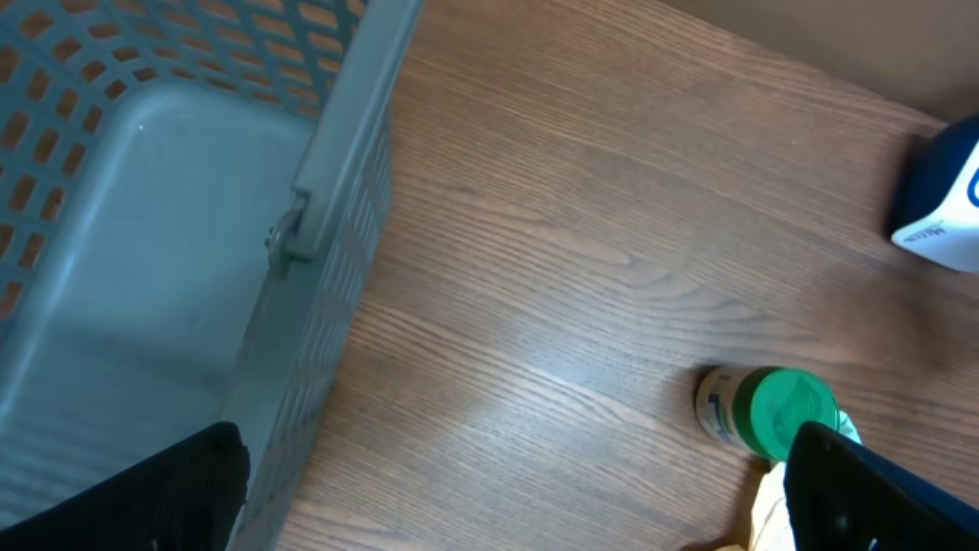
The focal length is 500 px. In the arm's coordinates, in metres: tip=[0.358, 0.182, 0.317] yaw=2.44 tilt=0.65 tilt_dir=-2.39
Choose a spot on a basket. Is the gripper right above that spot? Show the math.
Basket: at (195, 136)
Where the gripper would land: (456, 389)
Offset right in the picture ~ -0.226 m
Offset up in the picture ~ 0.208 m
Picture right, in the arm's axes = (cos(yaw), sin(yaw)) = (cos(2.44), sin(2.44)) = (-0.764, 0.645)
Picture up, in the arm's axes = (-sin(yaw), cos(yaw)) = (-0.645, -0.764)
Move = offset right * picture right + offset up * picture up = -0.226 * (-0.764, 0.645) + 0.208 * (-0.645, -0.764) = (0.039, -0.305) m
Target = tip + move = (0.358, 0.182) + (0.039, -0.305) = (0.397, -0.123) m
Length of the move = sqrt(0.039**2 + (-0.305)**2) = 0.307 m
Lined up (within 0.02 m)? 0.307 >= 0.02, so no
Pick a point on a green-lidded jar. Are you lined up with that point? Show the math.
Green-lidded jar: at (756, 400)
Where the gripper would land: (456, 389)
Offset right in the picture ~ 0.173 m
Offset up in the picture ~ 0.000 m
Picture right, in the arm's axes = (cos(yaw), sin(yaw)) = (cos(2.44), sin(2.44)) = (-0.764, 0.645)
Picture up, in the arm's axes = (-sin(yaw), cos(yaw)) = (-0.645, -0.764)
Move = offset right * picture right + offset up * picture up = 0.173 * (-0.764, 0.645) + 0.000 * (-0.645, -0.764) = (-0.132, 0.112) m
Target = tip + move = (0.358, 0.182) + (-0.132, 0.112) = (0.226, 0.294) m
Length of the move = sqrt((-0.132)**2 + 0.112**2) = 0.173 m
Lined up (within 0.02 m)? 0.173 >= 0.02, so no
